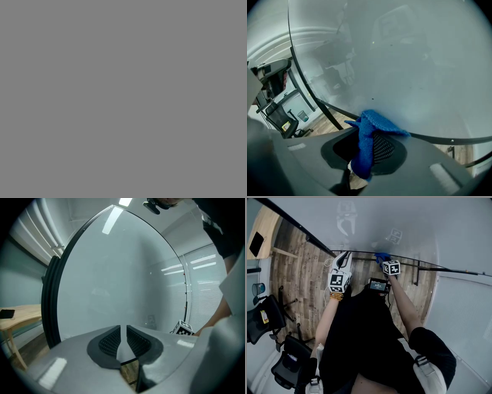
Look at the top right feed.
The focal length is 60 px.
A string stretched from pixel (312,120) to the blue cloth at (374,122) would measure 78.0 inches.
In camera coordinates, pixel (315,109) has a depth of 61.2 inches.
From pixel (315,109) to pixel (368,118) it is 87.3 inches.
Looking through the camera, pixel (370,136) is about 3.6 inches away.
